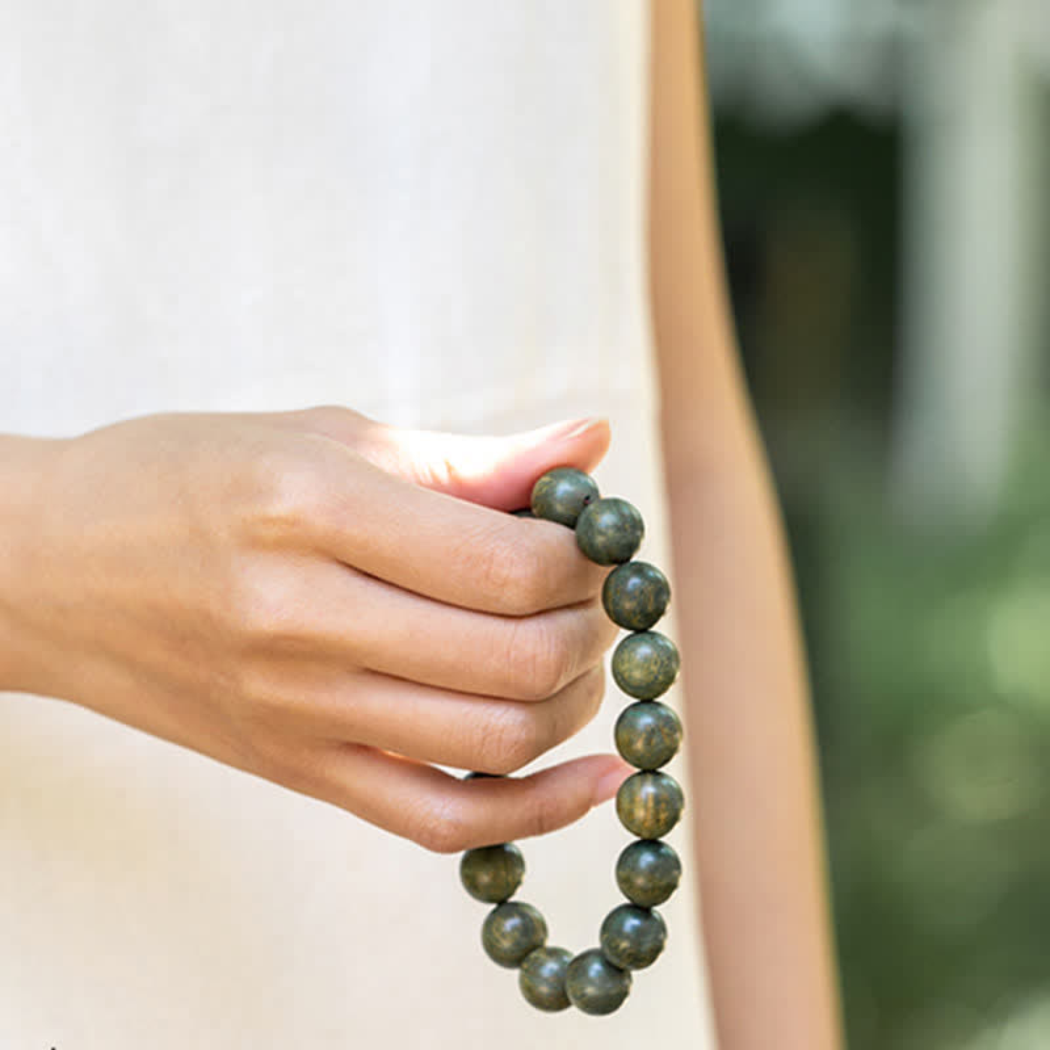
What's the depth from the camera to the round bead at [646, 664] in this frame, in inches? 14.8
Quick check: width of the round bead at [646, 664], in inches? 0.5
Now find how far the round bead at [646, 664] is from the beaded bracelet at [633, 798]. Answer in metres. 0.023
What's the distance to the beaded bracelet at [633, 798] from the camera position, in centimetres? 37.5
